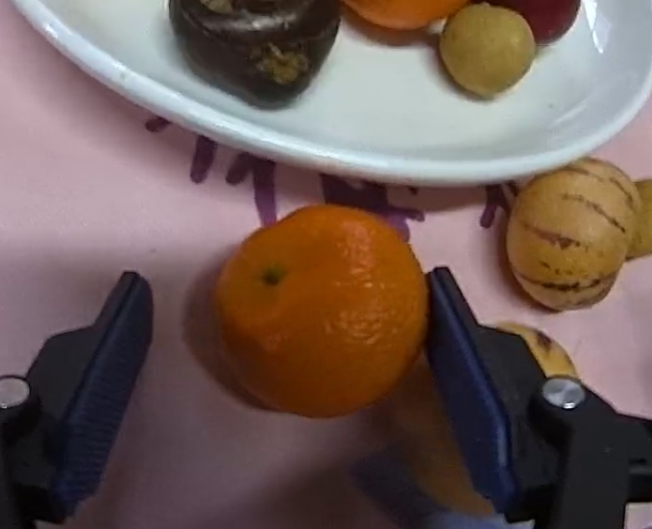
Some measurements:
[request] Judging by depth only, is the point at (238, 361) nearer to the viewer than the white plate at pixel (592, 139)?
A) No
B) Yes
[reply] B)
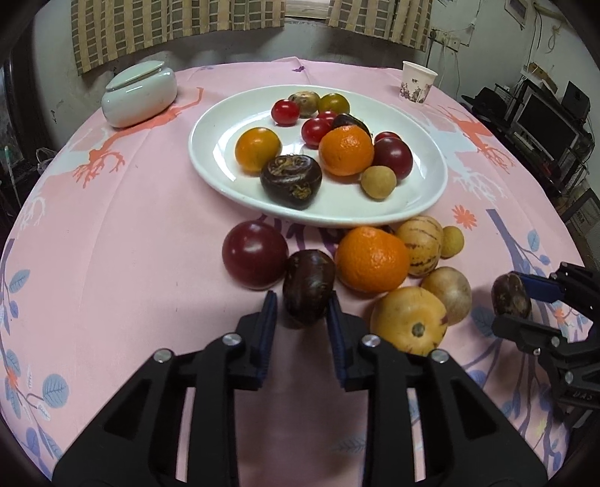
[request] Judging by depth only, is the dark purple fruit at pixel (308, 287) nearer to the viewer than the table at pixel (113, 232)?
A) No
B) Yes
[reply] B)
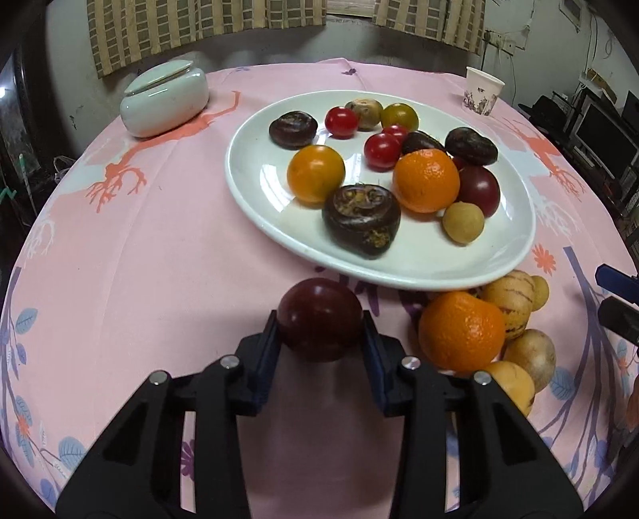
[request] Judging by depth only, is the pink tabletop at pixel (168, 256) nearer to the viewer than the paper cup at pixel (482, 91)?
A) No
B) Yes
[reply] B)
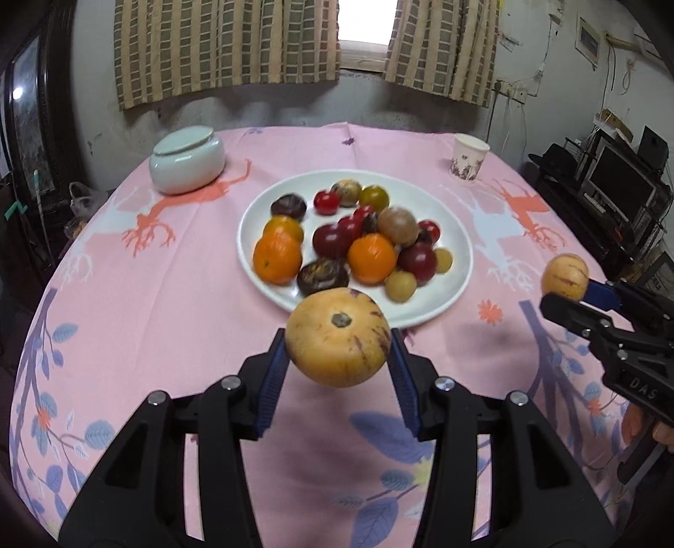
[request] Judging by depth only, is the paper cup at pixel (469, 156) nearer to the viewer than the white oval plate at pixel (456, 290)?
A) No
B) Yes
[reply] A)
